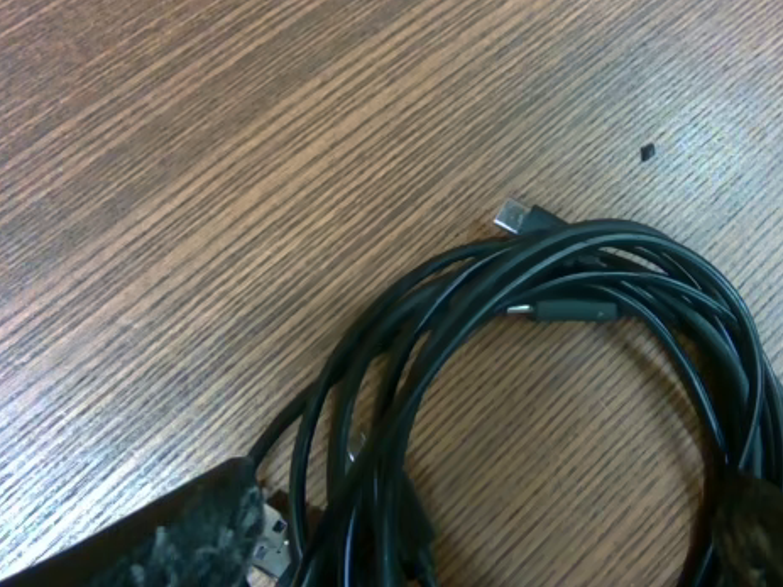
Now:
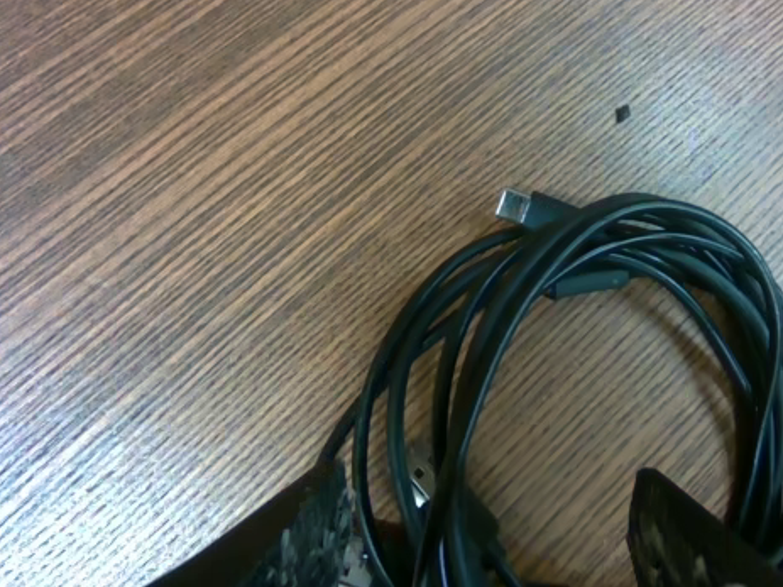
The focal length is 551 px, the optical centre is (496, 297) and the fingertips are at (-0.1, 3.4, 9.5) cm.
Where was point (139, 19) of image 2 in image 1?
[175, 65]
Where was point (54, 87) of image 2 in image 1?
[93, 132]
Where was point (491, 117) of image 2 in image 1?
[517, 157]
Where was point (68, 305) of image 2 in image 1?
[100, 346]
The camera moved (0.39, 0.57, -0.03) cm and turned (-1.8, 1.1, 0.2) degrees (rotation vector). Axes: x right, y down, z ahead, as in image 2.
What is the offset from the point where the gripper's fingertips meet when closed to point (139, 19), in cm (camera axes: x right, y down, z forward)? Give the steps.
In image 1: (175, 65)
Lens distortion: small
Without the rotation = (175, 65) rotated by (1.8, -1.1, -0.2) degrees = (155, 43)
Shift in y = 43 - 19 = 24 px
Pixels from centre = 43 - 297 = -254 px
Depth = (focal length * move down - pixels from centre * move ahead) / shift = (551 * 0.57 - (-254) * (-0.03)) / 24 = (314.07 - 7.62) / 24 = 306.45 / 24 = 12.8 cm
Right of the camera: about -8.4 cm
Down from the camera: about -6.6 cm
Offset = (right, down, depth) - fingertips = (-8.4, -6.6, 12.8) - (-0.1, 3.4, 9.5) = (-8.3, -10.0, 3.3) cm
If I closed now, would that point be between the fingertips? no
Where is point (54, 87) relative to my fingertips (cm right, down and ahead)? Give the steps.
In image 1: (93, 132)
Lens distortion: small
Without the rotation = (93, 132) rotated by (1.8, -1.1, -0.2) degrees = (72, 112)
Shift in y = 112 - 87 = 25 px
Pixels from centre = 112 - 297 = -185 px
Depth = (focal length * move down - pixels from centre * move ahead) / shift = (551 * 0.57 - (-185) * (-0.03)) / 25 = (314.07 - 5.55) / 25 = 308.52 / 25 = 12.3 cm
Right of the camera: about -10.0 cm
Down from the camera: about -4.8 cm
Offset = (right, down, depth) - fingertips = (-10.0, -4.8, 12.3) - (-0.1, 3.4, 9.5) = (-9.9, -8.2, 2.8) cm
If I closed now, would that point be between the fingertips? no
